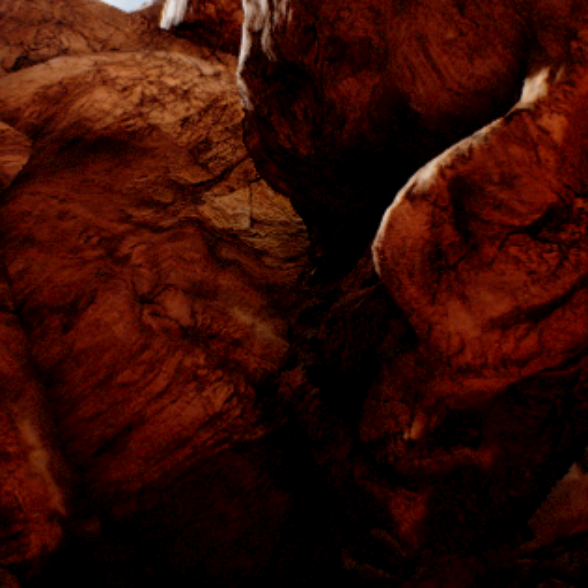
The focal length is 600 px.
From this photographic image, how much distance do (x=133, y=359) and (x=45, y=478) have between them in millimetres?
3320

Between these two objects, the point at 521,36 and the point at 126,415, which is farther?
the point at 126,415

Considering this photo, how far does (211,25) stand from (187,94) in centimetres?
926

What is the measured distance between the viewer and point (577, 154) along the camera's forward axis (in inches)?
316

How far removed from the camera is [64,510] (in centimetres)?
1449

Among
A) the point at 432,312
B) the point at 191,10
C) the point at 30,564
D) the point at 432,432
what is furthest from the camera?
the point at 191,10

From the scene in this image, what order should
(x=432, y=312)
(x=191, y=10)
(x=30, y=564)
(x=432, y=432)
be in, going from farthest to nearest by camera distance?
(x=191, y=10), (x=30, y=564), (x=432, y=432), (x=432, y=312)

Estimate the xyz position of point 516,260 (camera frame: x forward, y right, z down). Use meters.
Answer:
(8.55, 3.06, -0.52)

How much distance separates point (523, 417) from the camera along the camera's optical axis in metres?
10.2

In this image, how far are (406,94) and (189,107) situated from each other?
11288 mm

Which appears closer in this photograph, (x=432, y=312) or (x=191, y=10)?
(x=432, y=312)

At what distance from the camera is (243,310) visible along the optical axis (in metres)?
15.8

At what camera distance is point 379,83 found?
1012cm

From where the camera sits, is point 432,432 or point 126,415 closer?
point 432,432

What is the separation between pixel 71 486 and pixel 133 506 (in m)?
1.59

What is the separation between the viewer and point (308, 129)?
41.8 feet

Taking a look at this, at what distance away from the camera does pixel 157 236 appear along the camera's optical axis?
624 inches

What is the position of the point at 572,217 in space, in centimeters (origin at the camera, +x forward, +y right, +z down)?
(829, 372, -108)

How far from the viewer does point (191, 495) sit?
1465 cm

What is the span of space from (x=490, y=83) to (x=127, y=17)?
2443 centimetres

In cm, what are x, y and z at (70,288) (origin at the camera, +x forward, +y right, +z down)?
(1468, -565, -19)

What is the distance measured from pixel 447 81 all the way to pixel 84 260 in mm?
10108

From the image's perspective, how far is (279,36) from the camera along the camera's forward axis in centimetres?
1106
